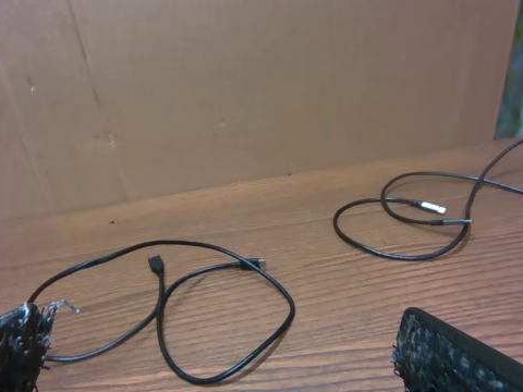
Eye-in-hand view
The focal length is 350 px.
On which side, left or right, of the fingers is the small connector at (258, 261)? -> right
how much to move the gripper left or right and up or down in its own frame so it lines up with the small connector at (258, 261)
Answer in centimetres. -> right by 3.4 centimetres, then down by 16.8 centimetres
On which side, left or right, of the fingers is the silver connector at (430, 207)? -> right
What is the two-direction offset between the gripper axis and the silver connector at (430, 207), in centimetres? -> right by 25.9 centimetres, then down by 13.2 centimetres
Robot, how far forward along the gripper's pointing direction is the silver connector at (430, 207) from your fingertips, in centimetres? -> 33.5 centimetres
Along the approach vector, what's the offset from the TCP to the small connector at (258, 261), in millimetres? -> 266 millimetres
